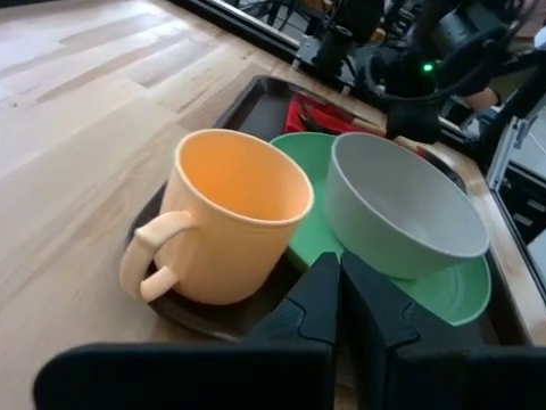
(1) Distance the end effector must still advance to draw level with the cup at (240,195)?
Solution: Looks like 6.8 in.
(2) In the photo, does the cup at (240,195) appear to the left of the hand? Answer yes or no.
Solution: yes
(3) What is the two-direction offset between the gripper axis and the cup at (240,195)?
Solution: You'd move 2.5 in to the left and 1.2 in down.
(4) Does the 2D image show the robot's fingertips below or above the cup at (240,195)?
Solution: In the 2D image, the robot's fingertips are below the cup at (240,195).
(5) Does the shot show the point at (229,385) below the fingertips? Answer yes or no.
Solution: Yes.
